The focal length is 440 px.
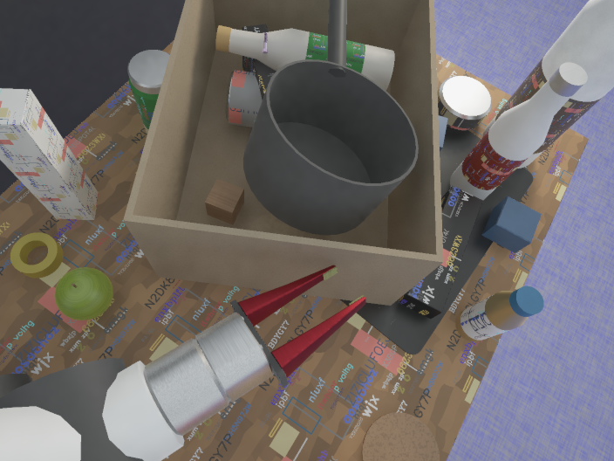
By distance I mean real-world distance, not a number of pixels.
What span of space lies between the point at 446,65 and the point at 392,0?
19.4 centimetres

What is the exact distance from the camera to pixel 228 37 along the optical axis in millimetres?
565

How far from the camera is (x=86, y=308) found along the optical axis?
48.5 centimetres

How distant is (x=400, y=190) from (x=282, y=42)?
9.55 inches

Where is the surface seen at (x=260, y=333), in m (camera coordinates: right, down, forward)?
(-0.058, 0.127, 0.543)

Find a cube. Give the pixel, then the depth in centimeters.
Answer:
[225,201], 56.1 centimeters

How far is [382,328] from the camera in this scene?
0.562 meters

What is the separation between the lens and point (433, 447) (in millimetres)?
511

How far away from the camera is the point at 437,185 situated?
0.454m

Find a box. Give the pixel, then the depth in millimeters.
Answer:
(454, 244), 578 millimeters

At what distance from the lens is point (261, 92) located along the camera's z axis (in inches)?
23.16

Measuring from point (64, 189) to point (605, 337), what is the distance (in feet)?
5.168

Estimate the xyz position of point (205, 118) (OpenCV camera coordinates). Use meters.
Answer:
(-0.150, -0.166, 0.652)

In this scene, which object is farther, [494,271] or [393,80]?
[393,80]

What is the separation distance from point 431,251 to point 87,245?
0.422 m

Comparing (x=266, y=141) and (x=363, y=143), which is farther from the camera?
(x=363, y=143)

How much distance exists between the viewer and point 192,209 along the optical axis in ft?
1.942

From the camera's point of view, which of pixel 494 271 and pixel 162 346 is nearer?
pixel 162 346

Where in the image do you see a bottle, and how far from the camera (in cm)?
(499,313), 48.5 cm

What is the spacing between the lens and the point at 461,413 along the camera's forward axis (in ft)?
1.753
